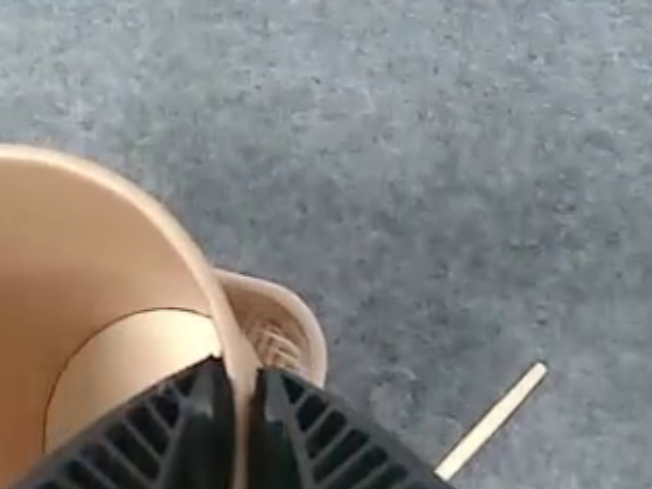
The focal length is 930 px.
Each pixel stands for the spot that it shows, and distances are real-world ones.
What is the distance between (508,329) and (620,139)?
0.295 feet

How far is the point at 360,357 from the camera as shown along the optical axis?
342mm

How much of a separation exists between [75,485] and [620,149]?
0.998 feet

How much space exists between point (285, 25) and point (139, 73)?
6.7 cm

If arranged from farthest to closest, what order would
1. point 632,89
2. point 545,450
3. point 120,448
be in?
1. point 632,89
2. point 545,450
3. point 120,448

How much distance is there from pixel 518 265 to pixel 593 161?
5.2 cm

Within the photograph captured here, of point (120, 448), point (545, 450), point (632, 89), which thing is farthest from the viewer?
point (632, 89)

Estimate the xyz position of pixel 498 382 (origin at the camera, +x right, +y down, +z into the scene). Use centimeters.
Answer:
(6.2, 5.0, 33.4)

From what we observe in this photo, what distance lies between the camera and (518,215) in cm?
35.7

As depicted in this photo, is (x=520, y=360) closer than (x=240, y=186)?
Yes

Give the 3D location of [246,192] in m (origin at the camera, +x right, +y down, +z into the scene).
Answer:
(-0.032, -0.021, 0.373)

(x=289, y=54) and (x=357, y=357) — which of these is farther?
(x=289, y=54)

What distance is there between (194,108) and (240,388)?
274mm

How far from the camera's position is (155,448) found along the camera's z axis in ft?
0.376

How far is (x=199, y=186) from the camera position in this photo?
378mm

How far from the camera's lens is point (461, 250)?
1.162 ft

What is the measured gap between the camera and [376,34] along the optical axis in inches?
15.56

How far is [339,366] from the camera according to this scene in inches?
13.48

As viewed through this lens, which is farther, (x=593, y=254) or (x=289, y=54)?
(x=289, y=54)

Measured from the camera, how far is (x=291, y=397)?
128mm

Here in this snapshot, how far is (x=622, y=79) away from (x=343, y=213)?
0.125 metres

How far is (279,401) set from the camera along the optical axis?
0.406 ft

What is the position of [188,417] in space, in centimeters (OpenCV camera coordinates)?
(-1.7, 2.2, 11.6)
